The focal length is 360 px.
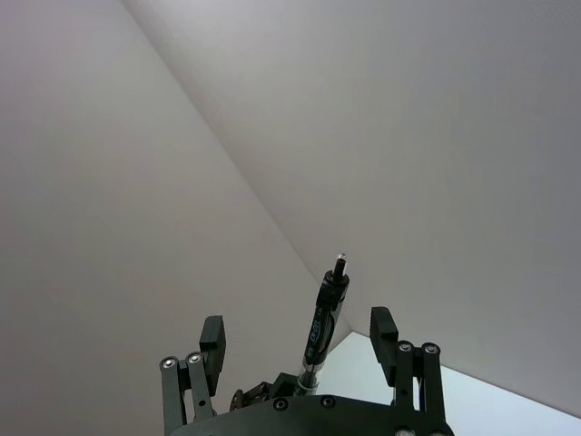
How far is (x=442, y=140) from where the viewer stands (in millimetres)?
320

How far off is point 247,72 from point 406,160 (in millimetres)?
295

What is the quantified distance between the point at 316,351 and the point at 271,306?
68.0cm

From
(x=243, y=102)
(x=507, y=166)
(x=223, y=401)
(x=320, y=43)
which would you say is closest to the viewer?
(x=507, y=166)

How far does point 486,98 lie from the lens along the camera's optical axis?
26.5cm

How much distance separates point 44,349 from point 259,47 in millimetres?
646

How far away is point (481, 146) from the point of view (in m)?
0.292

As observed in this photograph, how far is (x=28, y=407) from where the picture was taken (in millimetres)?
633

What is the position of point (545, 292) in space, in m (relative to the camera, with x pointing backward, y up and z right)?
(-0.326, -0.068, 0.237)

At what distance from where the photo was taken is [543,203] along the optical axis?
277 mm

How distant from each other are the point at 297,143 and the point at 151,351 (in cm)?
51.5

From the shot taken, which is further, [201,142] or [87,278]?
[201,142]

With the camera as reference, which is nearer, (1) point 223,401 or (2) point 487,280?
(2) point 487,280

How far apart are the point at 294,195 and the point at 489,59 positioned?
0.452 meters

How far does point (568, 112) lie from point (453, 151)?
0.319ft

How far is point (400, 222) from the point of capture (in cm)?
45.1

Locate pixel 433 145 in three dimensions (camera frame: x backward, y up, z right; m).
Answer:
(-0.333, 0.068, 0.136)

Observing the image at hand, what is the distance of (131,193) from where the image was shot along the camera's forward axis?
28.95 inches

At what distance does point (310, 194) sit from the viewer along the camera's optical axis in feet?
2.010

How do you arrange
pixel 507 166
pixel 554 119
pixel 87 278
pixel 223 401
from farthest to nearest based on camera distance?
1. pixel 223 401
2. pixel 87 278
3. pixel 507 166
4. pixel 554 119

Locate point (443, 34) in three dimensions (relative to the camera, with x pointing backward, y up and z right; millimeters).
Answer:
(-262, 136, 115)

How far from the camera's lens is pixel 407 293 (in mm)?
543
